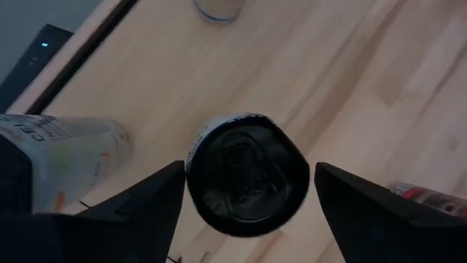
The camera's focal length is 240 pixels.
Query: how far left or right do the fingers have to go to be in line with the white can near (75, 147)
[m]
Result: left by 0.094 metres
